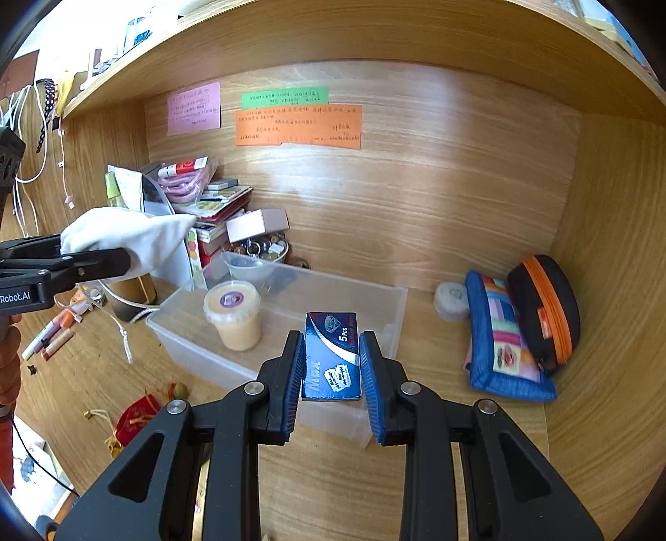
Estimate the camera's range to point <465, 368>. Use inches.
10.7 in.
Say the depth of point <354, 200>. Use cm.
36.6 cm.
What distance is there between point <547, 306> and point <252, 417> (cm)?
29.3 cm.
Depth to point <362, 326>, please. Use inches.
13.1 in.
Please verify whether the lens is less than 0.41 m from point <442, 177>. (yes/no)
Yes.
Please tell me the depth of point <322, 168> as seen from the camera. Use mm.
355 mm.
